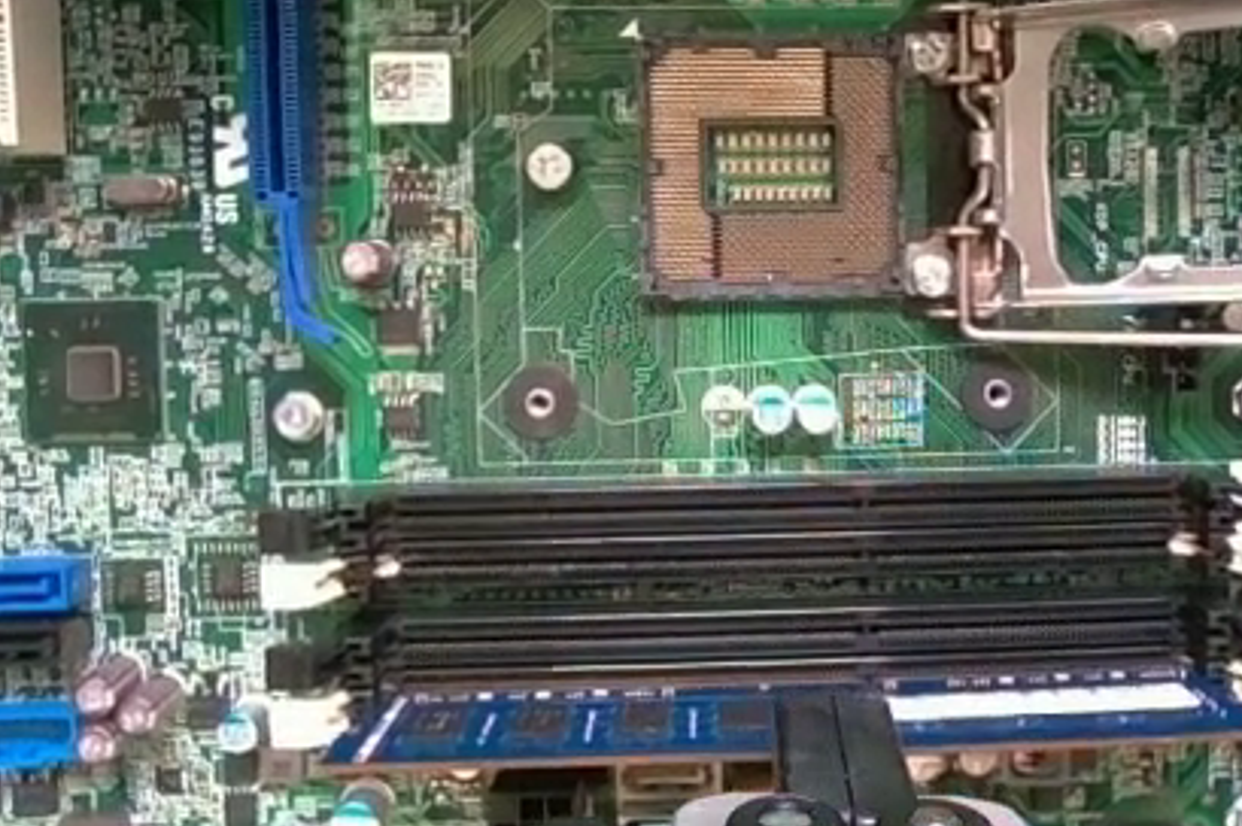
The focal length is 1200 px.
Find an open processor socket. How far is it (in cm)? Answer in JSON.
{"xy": [769, 168], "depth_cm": 19.5}
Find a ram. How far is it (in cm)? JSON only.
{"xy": [715, 721], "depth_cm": 18.1}
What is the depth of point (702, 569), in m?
0.194
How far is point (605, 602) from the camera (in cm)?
19.3
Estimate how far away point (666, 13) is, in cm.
19.4
